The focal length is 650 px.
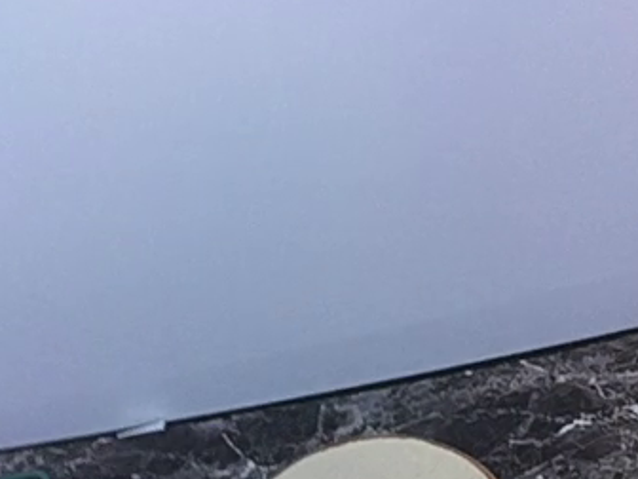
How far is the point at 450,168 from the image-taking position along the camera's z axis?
497mm

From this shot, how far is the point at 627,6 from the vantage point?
16.79 inches

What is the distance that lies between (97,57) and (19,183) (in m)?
0.141

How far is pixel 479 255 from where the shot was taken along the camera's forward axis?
52.5cm

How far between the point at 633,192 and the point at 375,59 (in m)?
0.231

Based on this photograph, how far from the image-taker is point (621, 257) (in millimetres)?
509

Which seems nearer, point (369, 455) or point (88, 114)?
point (369, 455)

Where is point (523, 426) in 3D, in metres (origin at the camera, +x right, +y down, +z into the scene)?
(0.150, 0.136, 0.448)

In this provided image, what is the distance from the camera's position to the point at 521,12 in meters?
0.441

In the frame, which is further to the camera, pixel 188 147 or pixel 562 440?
pixel 188 147

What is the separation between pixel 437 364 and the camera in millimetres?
571

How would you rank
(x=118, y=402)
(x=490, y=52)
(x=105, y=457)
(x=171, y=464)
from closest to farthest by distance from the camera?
1. (x=490, y=52)
2. (x=171, y=464)
3. (x=105, y=457)
4. (x=118, y=402)

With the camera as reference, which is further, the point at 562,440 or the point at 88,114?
the point at 88,114

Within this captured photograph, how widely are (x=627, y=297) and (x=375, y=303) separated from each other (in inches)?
8.78

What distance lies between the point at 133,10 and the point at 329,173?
0.202m

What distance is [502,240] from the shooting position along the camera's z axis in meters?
0.516

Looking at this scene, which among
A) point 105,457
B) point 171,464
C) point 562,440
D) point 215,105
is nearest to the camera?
point 562,440

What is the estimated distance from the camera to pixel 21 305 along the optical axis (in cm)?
60.1

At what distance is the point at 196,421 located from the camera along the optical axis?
63.1 centimetres

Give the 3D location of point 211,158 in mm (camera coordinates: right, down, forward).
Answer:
(-86, -65, 518)

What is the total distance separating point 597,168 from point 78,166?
0.427m

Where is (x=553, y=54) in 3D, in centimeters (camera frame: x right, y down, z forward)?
(17.1, -14.1, 45.0)

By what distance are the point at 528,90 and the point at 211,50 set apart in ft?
0.787
